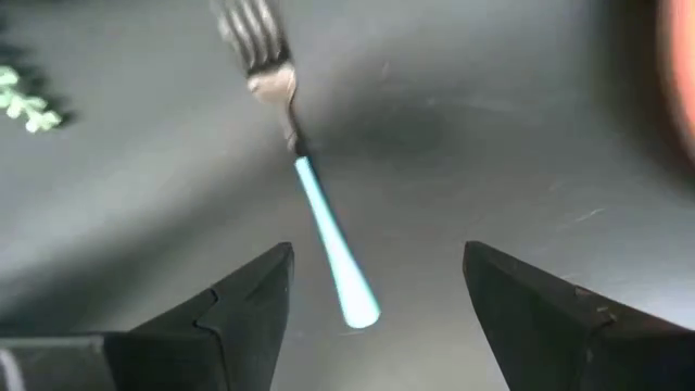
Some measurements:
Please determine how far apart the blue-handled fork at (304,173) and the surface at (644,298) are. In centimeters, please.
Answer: Approx. 22.1 cm.
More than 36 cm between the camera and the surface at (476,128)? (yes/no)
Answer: No.
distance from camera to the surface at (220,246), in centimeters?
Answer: Approx. 21.5 cm.
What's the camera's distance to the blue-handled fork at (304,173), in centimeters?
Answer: Approx. 19.9 cm.
